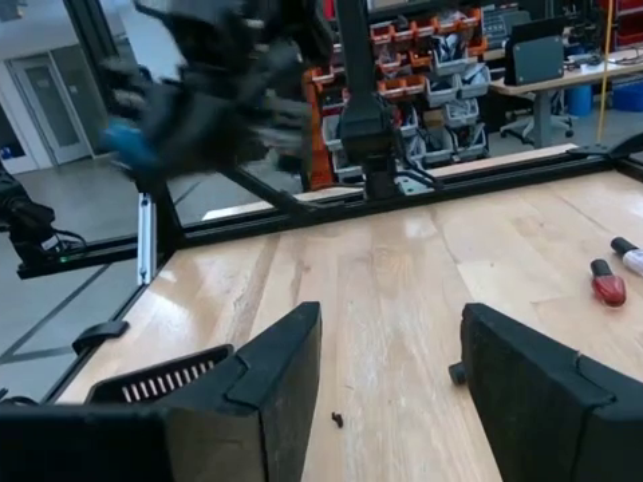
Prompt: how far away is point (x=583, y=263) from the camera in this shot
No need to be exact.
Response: Roughly 44 cm.

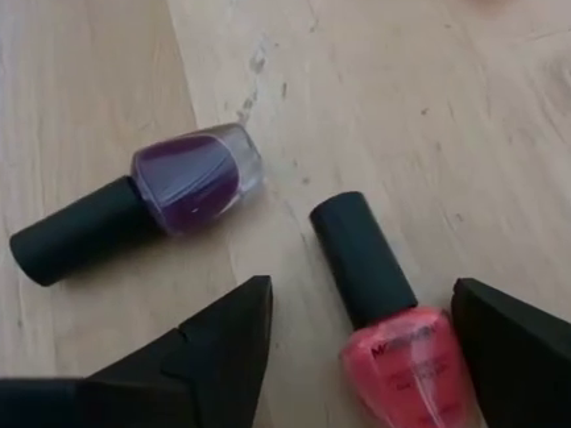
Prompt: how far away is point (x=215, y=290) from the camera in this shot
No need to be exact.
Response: Roughly 10 cm.

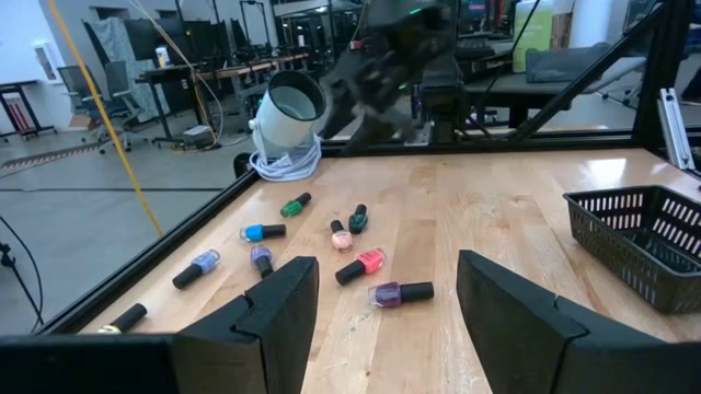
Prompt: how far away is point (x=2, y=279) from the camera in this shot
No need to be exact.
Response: Roughly 196 cm.

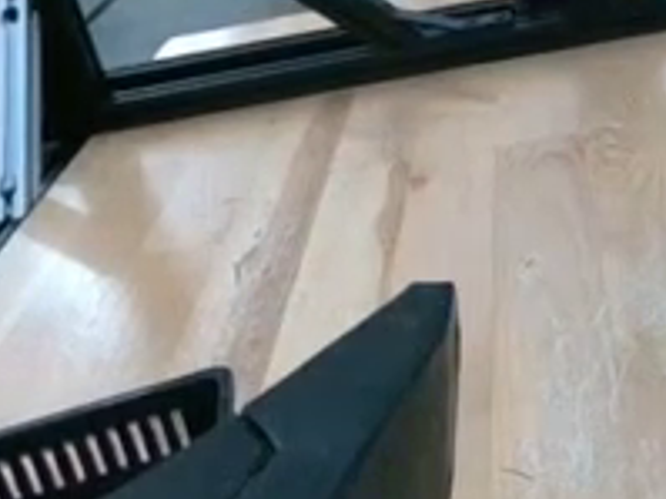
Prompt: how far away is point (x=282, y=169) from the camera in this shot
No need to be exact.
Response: Roughly 63 cm.

